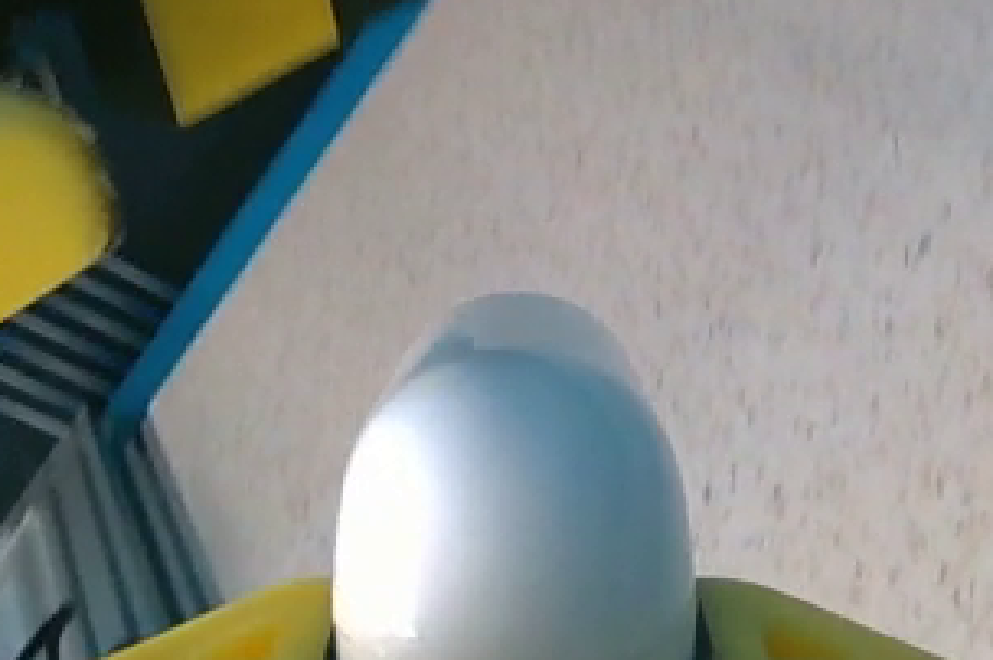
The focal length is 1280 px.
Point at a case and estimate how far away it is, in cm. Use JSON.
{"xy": [511, 511], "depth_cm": 7.0}
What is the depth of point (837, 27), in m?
0.479
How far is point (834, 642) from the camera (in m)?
0.079
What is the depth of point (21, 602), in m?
0.739
